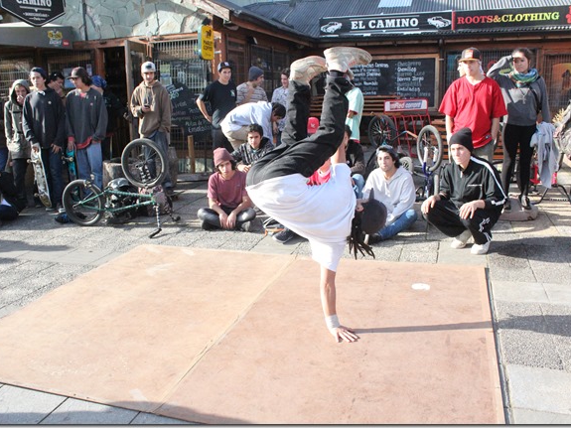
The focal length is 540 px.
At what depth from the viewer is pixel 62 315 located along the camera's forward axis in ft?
13.2

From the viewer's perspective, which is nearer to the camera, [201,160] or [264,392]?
[264,392]

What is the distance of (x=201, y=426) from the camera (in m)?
2.69

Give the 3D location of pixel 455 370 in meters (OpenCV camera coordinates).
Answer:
(0.97, 0.90, 3.14)

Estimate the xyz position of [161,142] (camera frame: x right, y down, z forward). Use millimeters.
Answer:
(-1746, -1005, 7604)

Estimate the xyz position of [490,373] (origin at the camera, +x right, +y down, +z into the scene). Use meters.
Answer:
(1.16, 0.90, 3.09)

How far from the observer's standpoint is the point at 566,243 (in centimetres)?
543

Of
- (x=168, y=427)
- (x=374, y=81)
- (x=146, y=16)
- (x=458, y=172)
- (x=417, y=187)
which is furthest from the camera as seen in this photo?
(x=374, y=81)

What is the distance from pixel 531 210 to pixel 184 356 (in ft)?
15.6

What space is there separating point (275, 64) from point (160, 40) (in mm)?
3011

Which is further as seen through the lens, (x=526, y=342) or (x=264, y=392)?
(x=526, y=342)

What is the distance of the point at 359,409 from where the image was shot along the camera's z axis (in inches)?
110

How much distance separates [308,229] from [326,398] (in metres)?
1.01

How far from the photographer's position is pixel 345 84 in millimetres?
3351

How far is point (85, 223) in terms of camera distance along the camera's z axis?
671 centimetres

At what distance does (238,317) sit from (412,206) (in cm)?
298

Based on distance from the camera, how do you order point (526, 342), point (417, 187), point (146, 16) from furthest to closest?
point (146, 16), point (417, 187), point (526, 342)

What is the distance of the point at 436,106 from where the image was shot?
12.7 metres

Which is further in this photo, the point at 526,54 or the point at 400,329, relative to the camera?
the point at 526,54

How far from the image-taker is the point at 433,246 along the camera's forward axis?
5514mm

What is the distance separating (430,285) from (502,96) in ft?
8.96

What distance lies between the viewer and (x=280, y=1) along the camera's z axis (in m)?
15.9

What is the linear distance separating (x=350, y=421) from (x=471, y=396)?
692 millimetres
